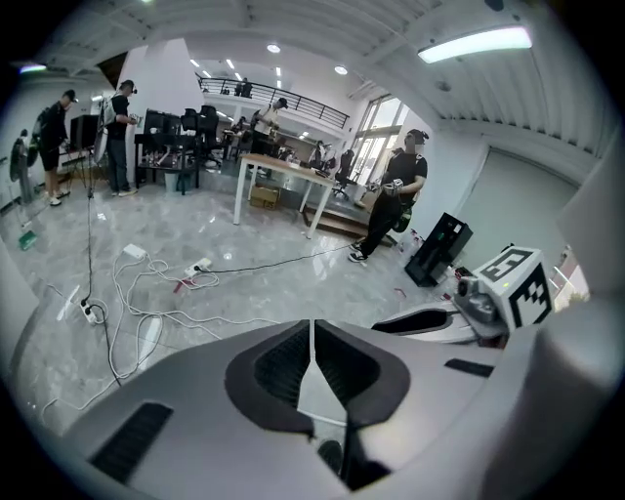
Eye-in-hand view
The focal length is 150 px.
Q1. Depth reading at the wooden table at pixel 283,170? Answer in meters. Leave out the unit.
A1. 1.34

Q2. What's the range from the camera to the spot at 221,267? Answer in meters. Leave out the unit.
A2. 1.03

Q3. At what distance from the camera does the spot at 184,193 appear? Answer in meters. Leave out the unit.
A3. 1.69

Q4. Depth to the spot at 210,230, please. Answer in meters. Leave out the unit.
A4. 1.32

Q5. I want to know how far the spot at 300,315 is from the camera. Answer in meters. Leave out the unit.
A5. 0.95

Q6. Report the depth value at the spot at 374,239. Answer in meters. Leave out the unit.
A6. 1.79

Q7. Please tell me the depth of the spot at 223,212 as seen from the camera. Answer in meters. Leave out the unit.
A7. 1.70

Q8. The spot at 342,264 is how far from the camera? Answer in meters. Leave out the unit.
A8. 1.66

